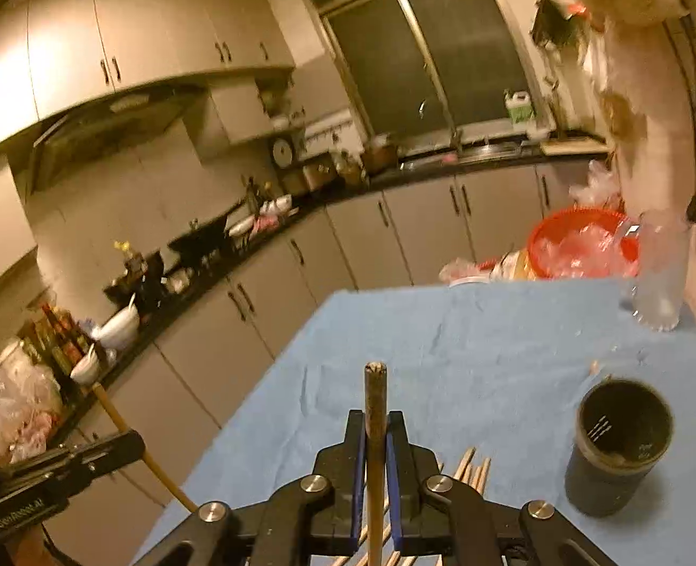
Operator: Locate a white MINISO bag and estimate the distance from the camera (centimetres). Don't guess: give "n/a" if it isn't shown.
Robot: n/a
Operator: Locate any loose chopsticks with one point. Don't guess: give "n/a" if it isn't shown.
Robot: (467, 459)
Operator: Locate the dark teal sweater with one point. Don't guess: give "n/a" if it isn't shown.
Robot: n/a
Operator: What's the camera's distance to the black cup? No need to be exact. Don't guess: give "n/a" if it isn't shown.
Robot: 18 cm
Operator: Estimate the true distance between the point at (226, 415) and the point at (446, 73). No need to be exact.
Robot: 211 cm
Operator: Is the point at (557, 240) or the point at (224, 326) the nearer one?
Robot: the point at (557, 240)
